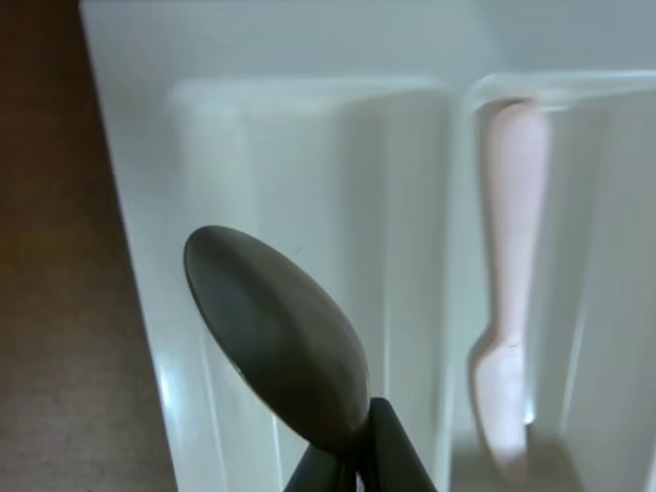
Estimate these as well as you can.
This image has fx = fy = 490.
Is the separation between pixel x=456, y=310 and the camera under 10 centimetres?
no
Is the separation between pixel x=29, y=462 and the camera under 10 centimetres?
no
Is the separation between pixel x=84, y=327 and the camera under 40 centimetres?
yes
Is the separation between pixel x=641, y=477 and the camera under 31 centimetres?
yes
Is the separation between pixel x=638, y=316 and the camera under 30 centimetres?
yes
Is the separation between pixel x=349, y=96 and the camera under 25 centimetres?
yes
